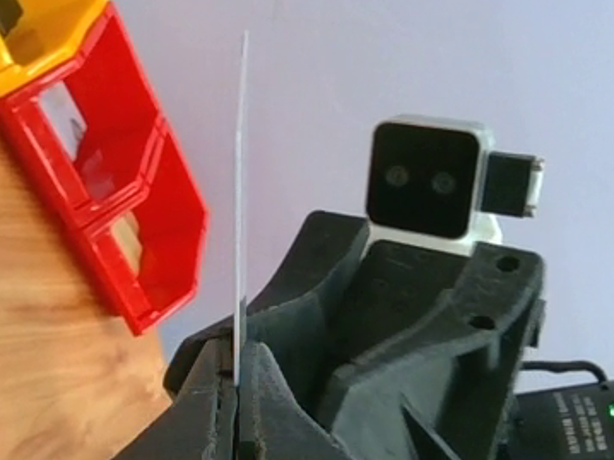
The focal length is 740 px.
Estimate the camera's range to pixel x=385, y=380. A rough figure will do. approx. 7 inches
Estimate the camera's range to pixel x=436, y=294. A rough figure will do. approx. 10 inches
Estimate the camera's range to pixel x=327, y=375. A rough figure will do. approx. 9 inches
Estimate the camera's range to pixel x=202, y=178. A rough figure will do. approx. 32 inches
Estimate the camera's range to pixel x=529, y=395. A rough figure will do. approx. 12 inches
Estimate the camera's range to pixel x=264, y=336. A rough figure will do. approx. 8 inches
